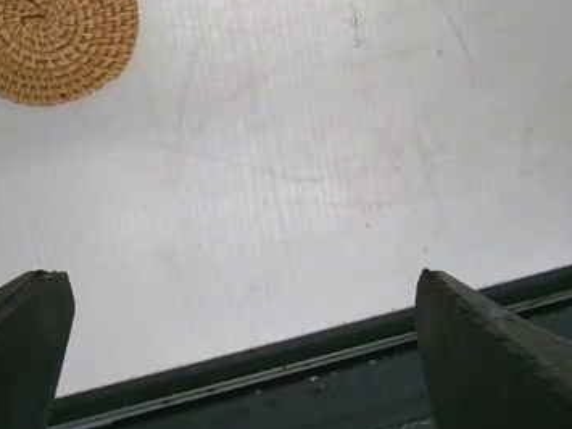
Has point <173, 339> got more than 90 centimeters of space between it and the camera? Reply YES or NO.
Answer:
NO
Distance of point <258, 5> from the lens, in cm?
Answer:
I'd say 39.5 centimeters.
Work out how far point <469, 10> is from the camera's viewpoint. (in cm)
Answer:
Somewhere near 43.1 centimeters.
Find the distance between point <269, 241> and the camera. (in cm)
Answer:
Its depth is about 45.0 centimeters.
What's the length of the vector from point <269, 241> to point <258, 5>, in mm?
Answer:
146 millimeters
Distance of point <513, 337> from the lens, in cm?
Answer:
Around 10.4 centimeters.
